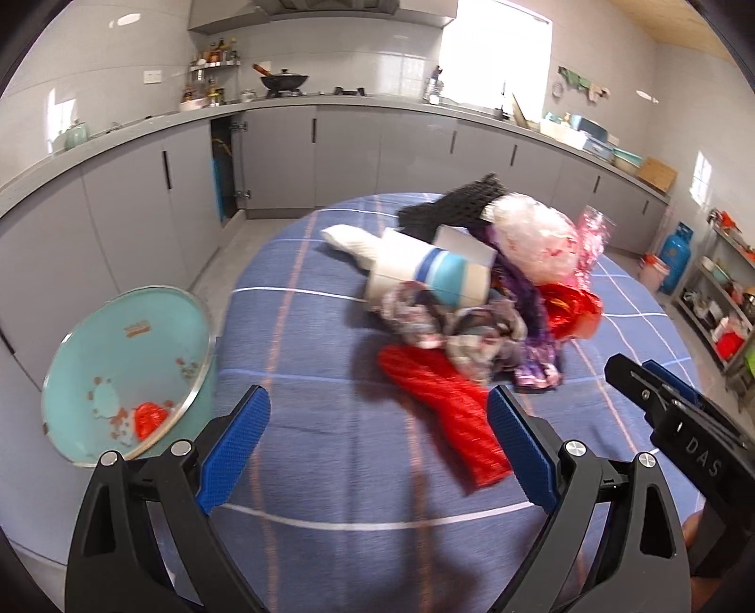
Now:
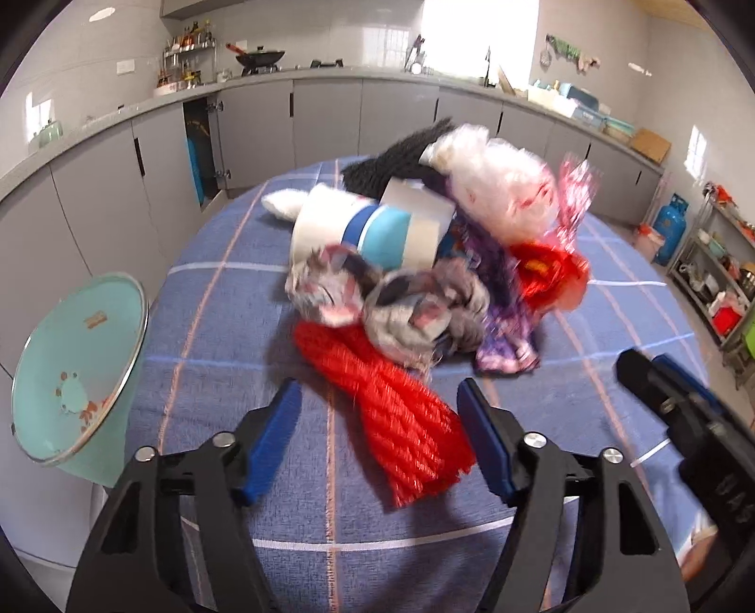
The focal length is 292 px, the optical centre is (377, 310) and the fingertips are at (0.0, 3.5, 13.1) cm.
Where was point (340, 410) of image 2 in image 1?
[421, 415]
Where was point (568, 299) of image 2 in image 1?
[584, 330]
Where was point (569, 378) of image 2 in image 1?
[586, 394]
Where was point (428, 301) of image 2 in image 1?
[487, 331]
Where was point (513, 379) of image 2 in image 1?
[542, 393]
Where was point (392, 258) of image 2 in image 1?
[453, 295]
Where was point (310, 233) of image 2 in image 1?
[387, 271]
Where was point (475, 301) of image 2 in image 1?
[517, 331]
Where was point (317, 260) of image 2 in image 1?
[401, 295]
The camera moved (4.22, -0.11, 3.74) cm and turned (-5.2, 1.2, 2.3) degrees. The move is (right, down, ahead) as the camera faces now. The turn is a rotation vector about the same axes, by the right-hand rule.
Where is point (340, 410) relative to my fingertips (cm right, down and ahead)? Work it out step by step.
Match in image 1: (421, 415)
Lens distortion: small
With the camera's turn undone = (421, 415) rotated by (5.2, -1.2, -2.3) degrees = (417, 384)
Shift in x = 417 − 340 = 77 px
Pixels from centre = 417 − 377 = 40 px
Depth = (focal length × move right − pixels from centre × move ahead) ÷ shift = (292 × 4.22 − 40 × 3.74) ÷ 77 = (1232.24 − 149.6) ÷ 77 = 1082.64 ÷ 77 = 14.1 cm
Right of the camera ≈ -1.9 cm
Down from the camera ≈ 5.0 cm
From the fingertips = (right, down, depth) − fingertips = (-1.9, 5.0, 14.1) − (0.0, 3.5, 13.1) = (-1.9, 1.5, 1.0) cm
Between the fingers? maybe
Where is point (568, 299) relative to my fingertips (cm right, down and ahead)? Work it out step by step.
Match in image 1: (584, 330)
Lens distortion: too large to triangulate
Depth ≈ 16.7 cm
Right of the camera ≈ 12.9 cm
Down from the camera ≈ -0.7 cm
From the fingertips = (right, down, depth) − fingertips = (12.9, -0.7, 16.7) − (0.0, 3.5, 13.1) = (12.9, -4.2, 3.6) cm
Between the fingers? no
